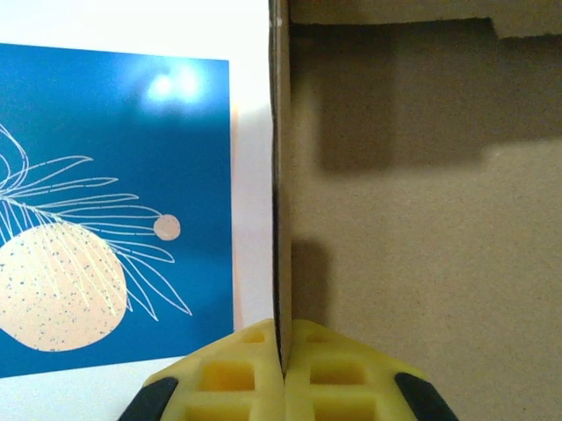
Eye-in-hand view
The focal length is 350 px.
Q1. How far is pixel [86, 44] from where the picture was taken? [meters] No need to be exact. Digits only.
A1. 0.43

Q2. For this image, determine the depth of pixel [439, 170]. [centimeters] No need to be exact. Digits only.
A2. 12

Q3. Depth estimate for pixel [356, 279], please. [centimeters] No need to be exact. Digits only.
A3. 12

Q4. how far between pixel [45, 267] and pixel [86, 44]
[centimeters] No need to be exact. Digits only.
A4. 29

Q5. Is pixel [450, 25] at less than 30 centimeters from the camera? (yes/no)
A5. Yes

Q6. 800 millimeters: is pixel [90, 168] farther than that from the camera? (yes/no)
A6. No

